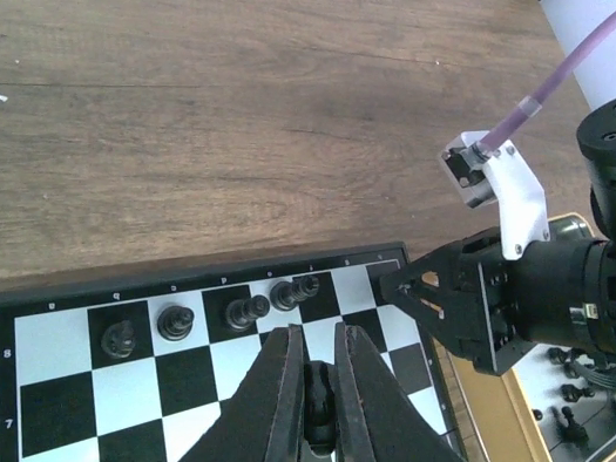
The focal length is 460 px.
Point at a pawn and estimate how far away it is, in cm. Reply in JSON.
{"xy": [243, 312], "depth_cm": 27.6}
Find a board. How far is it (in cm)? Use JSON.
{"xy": [62, 402], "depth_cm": 22.5}
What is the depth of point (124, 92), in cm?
32.4
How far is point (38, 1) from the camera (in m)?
0.319
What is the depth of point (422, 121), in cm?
47.4
